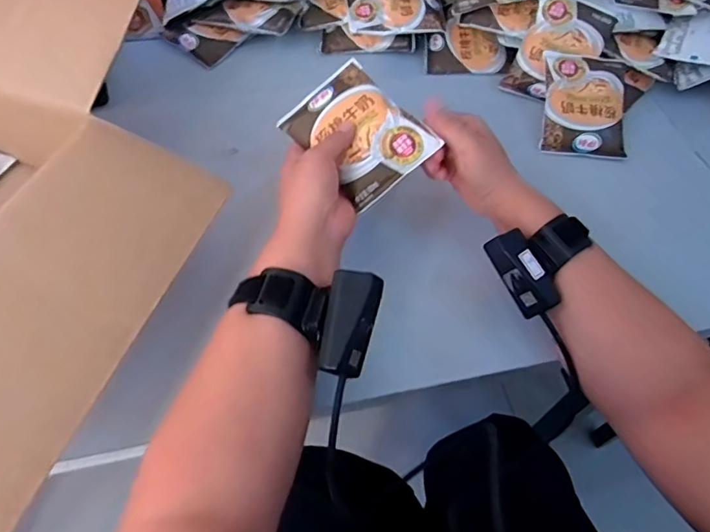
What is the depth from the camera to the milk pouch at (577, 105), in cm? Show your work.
Opposite edges: (582, 57), (582, 155)
Actual size across the view ≈ 11.7 cm
Size in pixels = 155 - 57 = 98 px
Focal length ≈ 510 px
Distance from the camera = focal length * actual size / size in pixels = 510 * 11.7 / 98 = 60.9 cm
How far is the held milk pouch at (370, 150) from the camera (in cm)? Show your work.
Opposite edges: (318, 87), (404, 177)
Actual size across the view ≈ 11.6 cm
Size in pixels = sqrt((404 - 318)^2 + (177 - 87)^2) = 124 px
Distance from the camera = focal length * actual size / size in pixels = 510 * 11.6 / 124 = 47.7 cm
